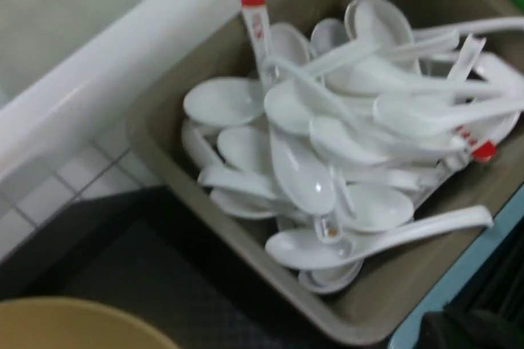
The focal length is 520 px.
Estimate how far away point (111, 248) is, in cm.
39.6
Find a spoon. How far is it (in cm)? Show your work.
Position in the image: (224, 102)
Endpoints: (183, 102), (262, 102)
Apparent size = 262 − 183 = 79 px
Physical size ≈ 5.7 cm
Distance from the camera = focal length × physical size / apparent size = 520 × 5.7 / 79 = 37.5 cm
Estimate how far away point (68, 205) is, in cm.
40.1
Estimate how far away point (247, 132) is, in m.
0.373
